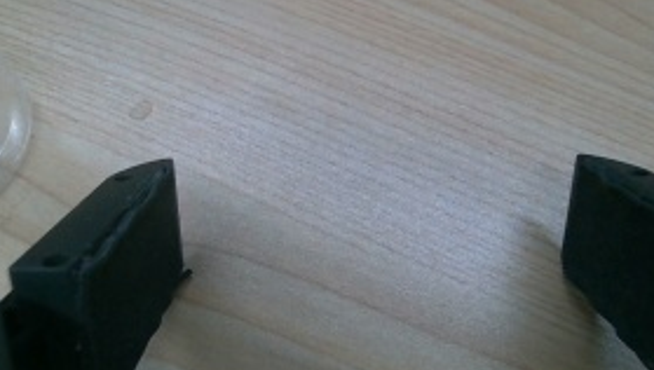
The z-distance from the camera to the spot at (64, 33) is 129 millimetres.
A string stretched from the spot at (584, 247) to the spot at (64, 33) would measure 129 millimetres.
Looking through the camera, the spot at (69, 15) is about 132 millimetres away.
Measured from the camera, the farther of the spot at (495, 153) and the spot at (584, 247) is the spot at (495, 153).
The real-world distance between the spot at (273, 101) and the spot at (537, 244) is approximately 66 millimetres.
